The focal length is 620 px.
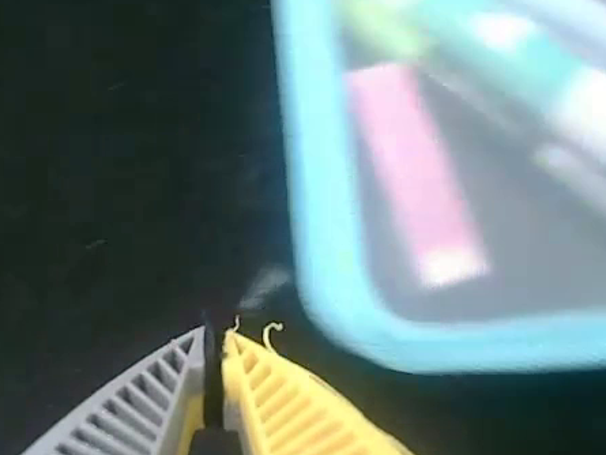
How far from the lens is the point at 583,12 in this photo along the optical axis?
196 millimetres

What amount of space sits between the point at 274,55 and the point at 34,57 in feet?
0.239

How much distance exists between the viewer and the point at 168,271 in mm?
169

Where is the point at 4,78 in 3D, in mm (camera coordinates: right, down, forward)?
(-90, -45, 185)

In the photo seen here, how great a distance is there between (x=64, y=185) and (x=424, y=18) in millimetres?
118

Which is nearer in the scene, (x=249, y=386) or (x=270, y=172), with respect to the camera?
(x=249, y=386)

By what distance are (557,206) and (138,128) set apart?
12.1cm

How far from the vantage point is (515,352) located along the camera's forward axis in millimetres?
158

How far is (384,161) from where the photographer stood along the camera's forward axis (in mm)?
180

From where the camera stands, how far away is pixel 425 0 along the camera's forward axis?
0.642 feet

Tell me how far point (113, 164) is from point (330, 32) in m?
0.076

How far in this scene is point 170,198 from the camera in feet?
0.577

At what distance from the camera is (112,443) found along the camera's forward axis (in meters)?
0.093

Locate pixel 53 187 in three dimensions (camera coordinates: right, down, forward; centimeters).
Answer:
(-7.2, -1.2, 17.5)

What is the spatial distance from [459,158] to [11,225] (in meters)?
0.128

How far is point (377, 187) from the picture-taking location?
0.581ft

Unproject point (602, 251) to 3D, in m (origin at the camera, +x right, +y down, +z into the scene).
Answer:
(0.081, 0.007, 0.173)

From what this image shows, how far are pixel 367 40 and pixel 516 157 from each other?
0.056 m

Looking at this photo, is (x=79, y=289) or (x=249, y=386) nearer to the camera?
(x=249, y=386)

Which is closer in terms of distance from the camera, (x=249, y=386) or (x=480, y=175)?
(x=249, y=386)

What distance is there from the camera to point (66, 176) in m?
0.177
